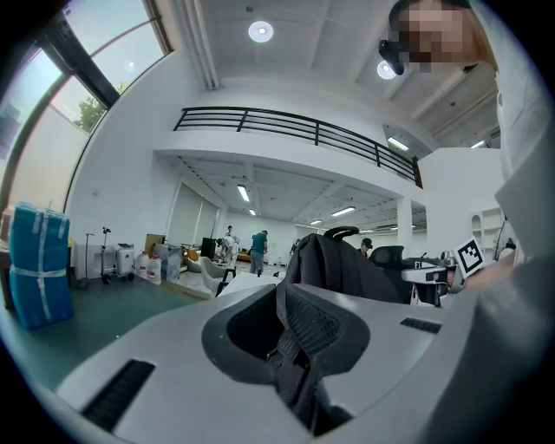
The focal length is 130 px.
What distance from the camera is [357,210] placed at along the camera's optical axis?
416.9 centimetres

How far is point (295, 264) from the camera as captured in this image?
0.759 ft

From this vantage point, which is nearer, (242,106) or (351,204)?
(242,106)

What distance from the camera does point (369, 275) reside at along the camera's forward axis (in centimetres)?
22.7

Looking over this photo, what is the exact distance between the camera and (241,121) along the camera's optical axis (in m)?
2.195

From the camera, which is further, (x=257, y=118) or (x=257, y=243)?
(x=257, y=243)

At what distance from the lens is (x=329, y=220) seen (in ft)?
18.199

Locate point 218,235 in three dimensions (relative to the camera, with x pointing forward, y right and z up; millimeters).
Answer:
(5956, -2819, -724)

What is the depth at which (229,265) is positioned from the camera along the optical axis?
3.904 metres

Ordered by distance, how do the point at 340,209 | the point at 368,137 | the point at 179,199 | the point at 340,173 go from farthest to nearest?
the point at 340,209
the point at 179,199
the point at 368,137
the point at 340,173

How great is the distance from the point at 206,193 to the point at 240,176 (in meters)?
2.095

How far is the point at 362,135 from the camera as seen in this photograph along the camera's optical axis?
2.380 m

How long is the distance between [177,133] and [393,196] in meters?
4.713

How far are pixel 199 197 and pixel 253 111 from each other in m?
3.410

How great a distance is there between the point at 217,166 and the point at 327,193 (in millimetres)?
2853

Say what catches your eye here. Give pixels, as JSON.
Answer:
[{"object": "stiffer top handle", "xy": [339, 231]}, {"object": "black webbing shoulder strap", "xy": [290, 375]}]

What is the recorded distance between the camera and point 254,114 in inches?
90.73

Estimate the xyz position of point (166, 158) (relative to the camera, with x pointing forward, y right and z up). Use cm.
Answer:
(228.6, -252.6, 142.5)
